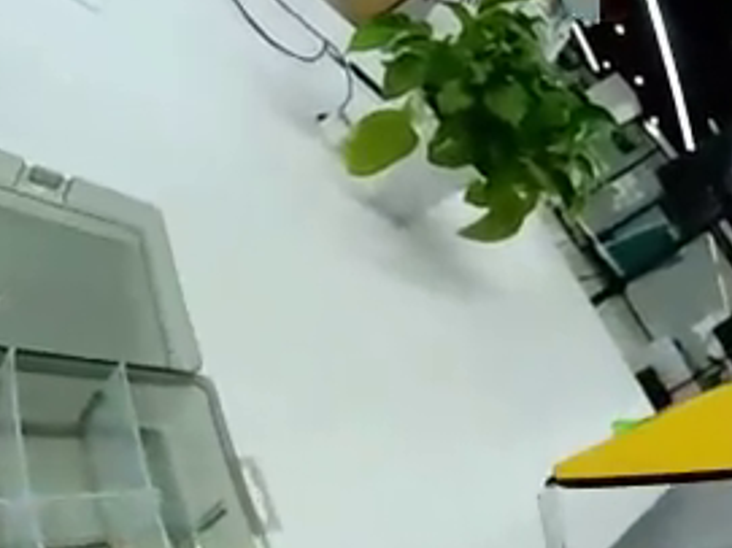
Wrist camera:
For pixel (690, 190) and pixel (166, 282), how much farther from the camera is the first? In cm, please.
139.7 centimeters
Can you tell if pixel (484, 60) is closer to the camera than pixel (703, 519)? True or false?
true
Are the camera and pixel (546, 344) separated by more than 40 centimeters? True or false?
true
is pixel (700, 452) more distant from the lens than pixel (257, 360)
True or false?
false
